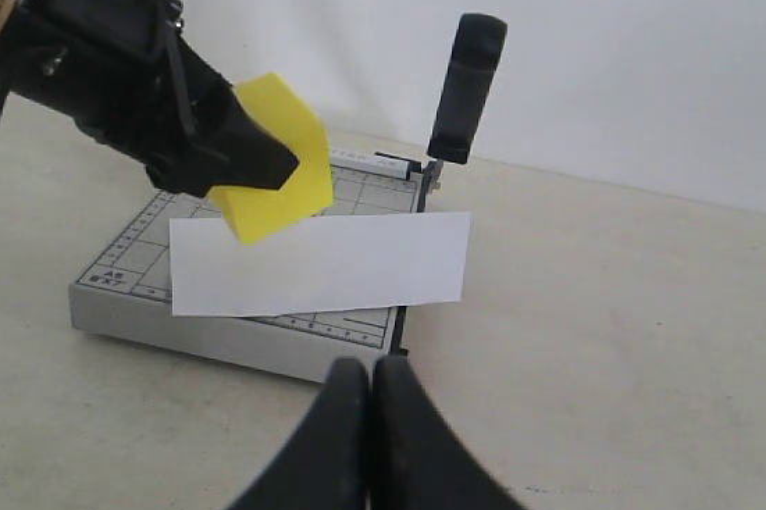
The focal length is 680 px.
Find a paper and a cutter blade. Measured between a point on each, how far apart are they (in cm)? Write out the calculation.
Paper: pixel (351, 267), depth ≈ 42.1 cm
Cutter blade: pixel (467, 72), depth ≈ 24.6 cm
Difference across the image ≈ 9.4 cm
Depth difference = 42.1 - 24.6 = 17.5 cm
Total distance = √(difference across the image² + depth difference²) = √(9.4² + 17.5²) = 19.9 cm
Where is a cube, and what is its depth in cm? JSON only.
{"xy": [305, 154], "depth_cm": 35.1}
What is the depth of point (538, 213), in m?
0.600
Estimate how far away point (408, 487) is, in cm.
7.7
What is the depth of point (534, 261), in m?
0.532
